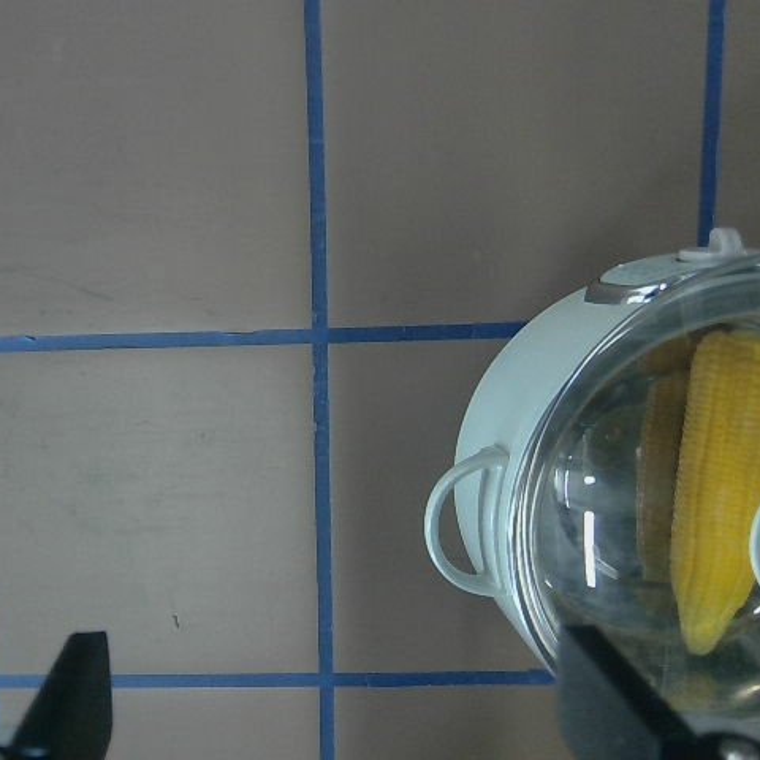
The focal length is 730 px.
the pot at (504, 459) lateral offset relative to the gripper (cm)	right by 10
gripper tip distance to the corn (cm)	32
